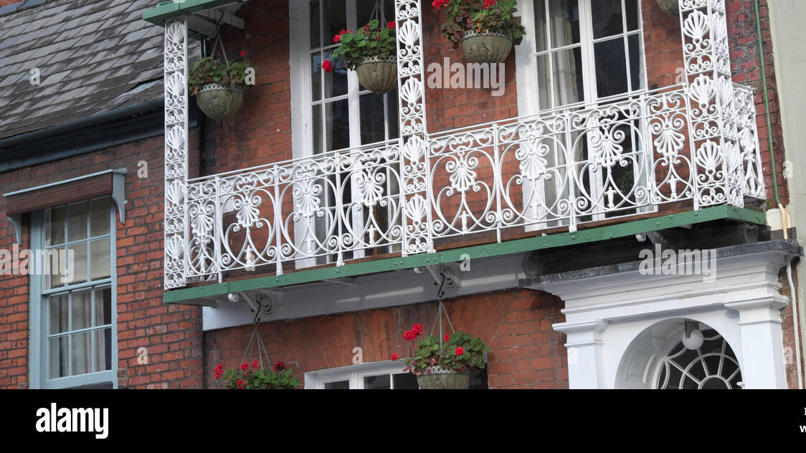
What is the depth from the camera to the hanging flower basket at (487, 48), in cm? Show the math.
Edge pixels: (461, 48), (513, 45)
Physical span across the line of sight ≈ 40.9 cm
Span in the image = √((513 − 461)² + (48 − 45)²) = 52 px
Focal length ≈ 1330 px
Depth = focal length × physical span ÷ span in the image = 1330 × 40.9 ÷ 52 = 1046.1 cm
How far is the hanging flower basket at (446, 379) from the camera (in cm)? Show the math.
Edge pixels: (416, 380), (469, 380)
Physical span across the line of sight ≈ 40.1 cm
Span in the image = 469 − 416 = 53 px
Depth = focal length × physical span ÷ span in the image = 1330 × 40.1 ÷ 53 = 1006.3 cm
